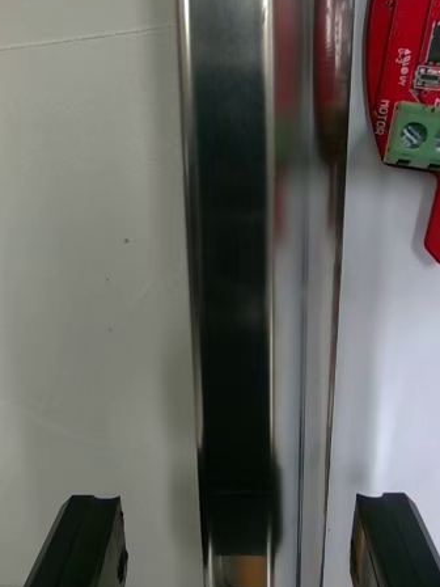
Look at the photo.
Please identify which of the spot at pixel (221, 366) and the spot at pixel (7, 70) is nearest the camera. Tell me briefly. -> The spot at pixel (221, 366) is in front.
distance the spot at pixel (221, 366) and the spot at pixel (45, 126)
[centimetres] Tell me briefly. -> Roughly 5.8 centimetres.
What's the distance between the spot at pixel (7, 70) and the spot at pixel (296, 446) in centimetres? Tell me briefly. -> It's about 8.4 centimetres.
What is the distance between the camera and the spot at pixel (368, 440) in centimetres? Tell me briefly. -> 11.0 centimetres from the camera.
Need depth of the spot at pixel (208, 194) from the camera. [centimetres] Tell me briefly. -> Depth: 6.5 centimetres.
Who's closer to the camera, the spot at pixel (434, 160) or the spot at pixel (45, 126)? Tell me briefly. -> The spot at pixel (434, 160) sits closer.
Length of the straight line joining the spot at pixel (368, 440) and the spot at pixel (434, 160) in centimetres? Tell me briefly. -> Just about 6.2 centimetres.
Depth estimate for the spot at pixel (296, 446), please. [centimetres] Tell me briefly. -> The depth is 8.4 centimetres.
